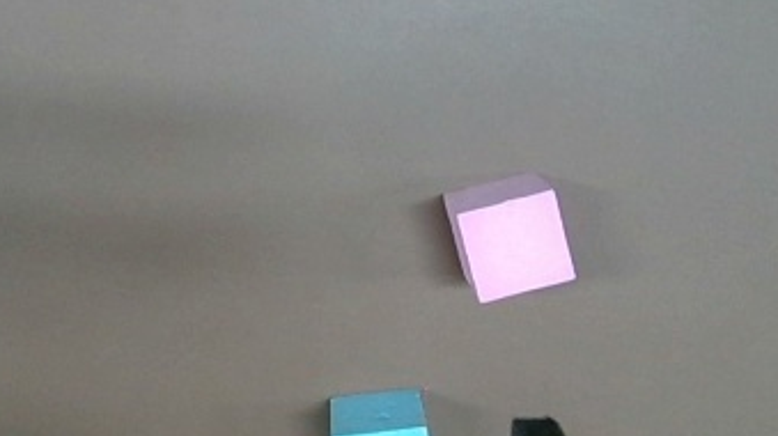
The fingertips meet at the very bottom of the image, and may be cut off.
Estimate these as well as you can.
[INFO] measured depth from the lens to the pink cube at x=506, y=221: 545 mm
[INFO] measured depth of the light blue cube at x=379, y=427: 575 mm
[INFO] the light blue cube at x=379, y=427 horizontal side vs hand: right
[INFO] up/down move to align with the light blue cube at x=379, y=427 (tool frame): down 193 mm
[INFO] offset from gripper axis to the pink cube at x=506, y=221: right 134 mm / down 53 mm
